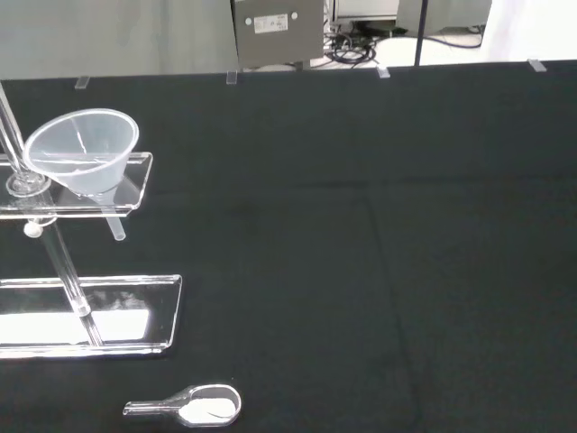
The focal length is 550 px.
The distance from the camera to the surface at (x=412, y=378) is 53.8 cm.
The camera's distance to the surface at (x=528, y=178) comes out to 77.0 cm.
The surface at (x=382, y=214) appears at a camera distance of 71.4 cm.
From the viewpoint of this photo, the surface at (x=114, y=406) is 51.6 cm away.
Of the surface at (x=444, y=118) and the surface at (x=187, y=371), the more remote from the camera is the surface at (x=444, y=118).
